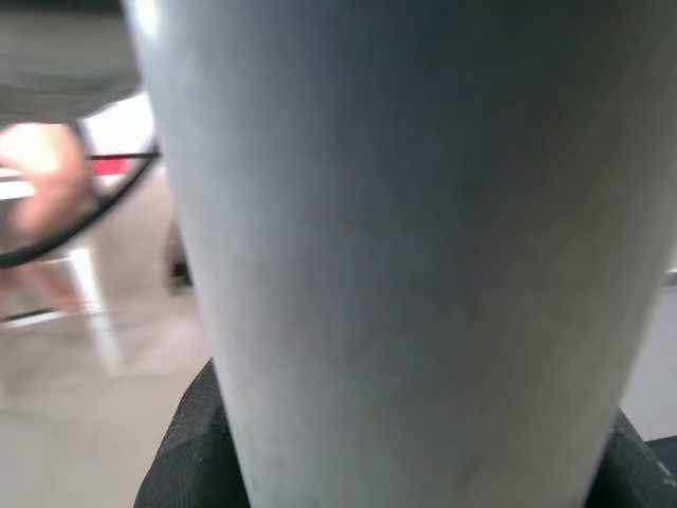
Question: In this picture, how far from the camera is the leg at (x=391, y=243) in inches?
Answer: about 2 inches

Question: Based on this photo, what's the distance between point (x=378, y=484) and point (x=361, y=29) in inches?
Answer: about 2 inches

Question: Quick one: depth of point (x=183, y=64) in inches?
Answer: about 2 inches

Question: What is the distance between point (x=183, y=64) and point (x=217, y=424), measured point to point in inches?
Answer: about 2 inches

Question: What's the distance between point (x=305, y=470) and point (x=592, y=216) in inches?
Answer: about 2 inches

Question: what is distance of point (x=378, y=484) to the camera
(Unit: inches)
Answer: about 2 inches

